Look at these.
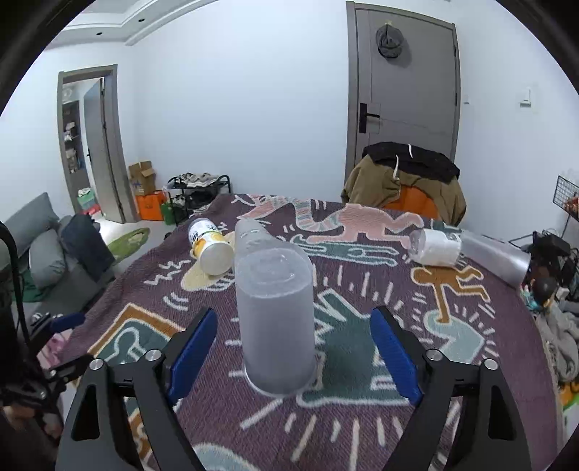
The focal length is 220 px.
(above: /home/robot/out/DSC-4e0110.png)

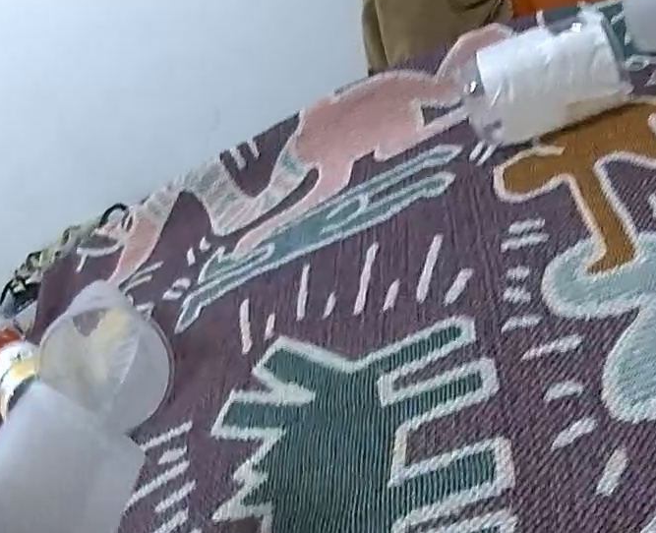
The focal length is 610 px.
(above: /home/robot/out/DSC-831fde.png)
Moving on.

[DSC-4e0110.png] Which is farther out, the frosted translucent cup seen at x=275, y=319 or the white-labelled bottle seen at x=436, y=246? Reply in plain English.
Comparing the white-labelled bottle seen at x=436, y=246 and the frosted translucent cup seen at x=275, y=319, the more distant object is the white-labelled bottle.
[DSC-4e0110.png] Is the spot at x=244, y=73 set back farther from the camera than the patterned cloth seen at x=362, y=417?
Yep.
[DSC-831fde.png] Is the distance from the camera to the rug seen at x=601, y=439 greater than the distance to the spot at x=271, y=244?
Nope.
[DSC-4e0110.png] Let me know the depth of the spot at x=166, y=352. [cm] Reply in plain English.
The range from the camera to the spot at x=166, y=352 is 7 cm.
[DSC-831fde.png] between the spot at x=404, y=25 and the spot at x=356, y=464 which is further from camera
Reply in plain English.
Ranking the spot at x=404, y=25 and the spot at x=356, y=464 by depth, the farther comes out as the spot at x=404, y=25.
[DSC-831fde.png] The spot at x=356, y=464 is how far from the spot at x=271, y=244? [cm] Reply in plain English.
The straight-line distance between the spot at x=271, y=244 and the spot at x=356, y=464 is 24 cm.
